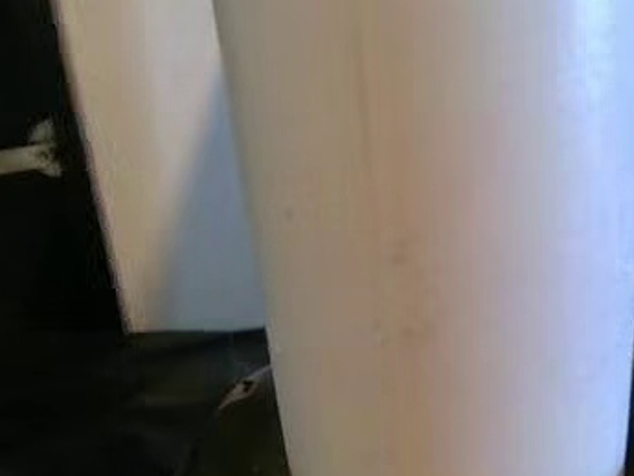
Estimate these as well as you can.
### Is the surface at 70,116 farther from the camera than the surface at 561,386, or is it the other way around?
Of the surface at 70,116 and the surface at 561,386, the more distant from the viewpoint is the surface at 70,116.

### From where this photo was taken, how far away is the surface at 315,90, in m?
From the viewpoint of this photo, the surface at 315,90 is 0.056 m away.

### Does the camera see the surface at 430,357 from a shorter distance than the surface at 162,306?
yes

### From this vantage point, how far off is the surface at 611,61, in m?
The camera sees the surface at 611,61 at a depth of 0.055 m.

